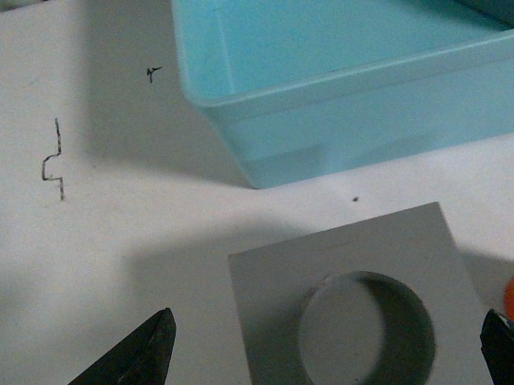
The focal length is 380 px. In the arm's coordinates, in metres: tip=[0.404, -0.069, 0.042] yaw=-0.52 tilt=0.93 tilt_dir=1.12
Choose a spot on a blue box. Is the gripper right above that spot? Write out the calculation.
Blue box: at (316, 87)
Spot straight below the gripper: (318, 341)
Gap right in the picture ≈ 0.002 m
Gap up in the picture ≈ 0.095 m
Picture right, in the arm's axes = (cos(yaw), sin(yaw)) = (cos(-0.52), sin(-0.52)) = (0.868, -0.497)
Picture up, in the arm's axes = (-sin(yaw), cos(yaw)) = (0.497, 0.868)
Move = gap right × picture right + gap up × picture up = 0.002 × (0.868, -0.497) + 0.095 × (0.497, 0.868) = (0.049, 0.081) m
New position = tip + move = (0.404, -0.069) + (0.049, 0.081) = (0.453, 0.012) m
Length of the move = √(0.049² + 0.081²) = 0.095 m
Lined up (within 0.02 m)? 0.095 ≥ 0.02, so no
